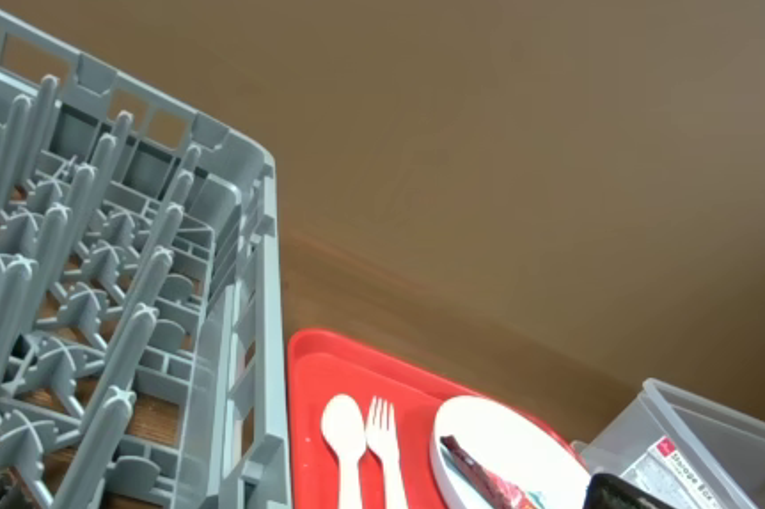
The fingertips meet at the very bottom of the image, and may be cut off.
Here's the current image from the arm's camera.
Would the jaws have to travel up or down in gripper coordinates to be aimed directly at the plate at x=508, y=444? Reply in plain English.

For pointing at the plate at x=508, y=444, the required vertical shift in the tool frame is down.

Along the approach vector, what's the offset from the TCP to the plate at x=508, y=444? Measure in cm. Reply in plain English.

Only counting the approach direction, the plate at x=508, y=444 is forward of the fingertip plane by 30.6 centimeters.

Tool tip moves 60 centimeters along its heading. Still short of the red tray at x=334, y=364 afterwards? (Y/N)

N

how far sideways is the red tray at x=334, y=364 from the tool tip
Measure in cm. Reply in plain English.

To line the gripper up with the red tray at x=334, y=364, it needs to move 2.2 centimeters right.

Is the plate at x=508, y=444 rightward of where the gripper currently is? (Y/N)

Y

